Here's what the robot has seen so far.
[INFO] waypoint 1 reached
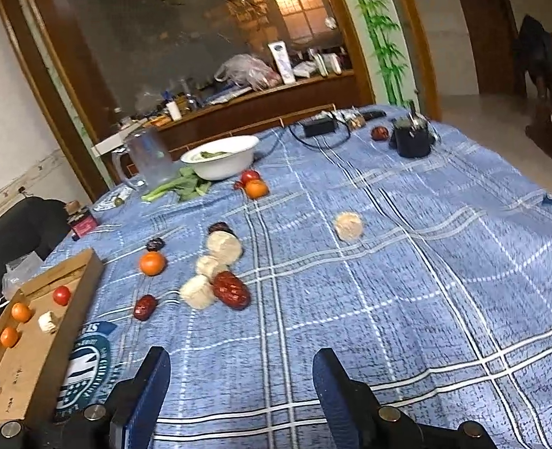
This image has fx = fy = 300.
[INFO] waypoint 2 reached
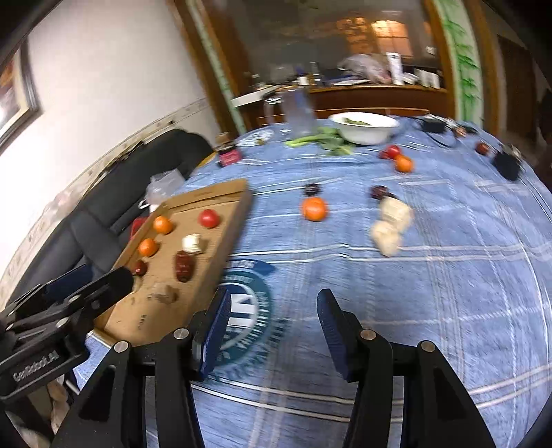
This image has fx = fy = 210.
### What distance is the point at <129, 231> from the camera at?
95.1 cm

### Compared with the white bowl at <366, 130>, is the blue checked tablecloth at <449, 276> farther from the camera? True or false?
false

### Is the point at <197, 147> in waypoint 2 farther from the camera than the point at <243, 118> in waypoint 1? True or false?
true

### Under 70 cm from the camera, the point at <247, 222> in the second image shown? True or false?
true

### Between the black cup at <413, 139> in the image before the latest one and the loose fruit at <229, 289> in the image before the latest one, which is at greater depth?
the black cup

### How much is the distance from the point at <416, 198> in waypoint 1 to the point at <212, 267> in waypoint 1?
23.8 cm

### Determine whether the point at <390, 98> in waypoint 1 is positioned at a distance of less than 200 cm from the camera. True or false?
true

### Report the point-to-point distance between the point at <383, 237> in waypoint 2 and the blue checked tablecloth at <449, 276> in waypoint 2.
8.5 cm

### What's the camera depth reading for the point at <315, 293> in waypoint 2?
19.6 cm

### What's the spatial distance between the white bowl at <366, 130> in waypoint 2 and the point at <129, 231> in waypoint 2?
113.6 cm

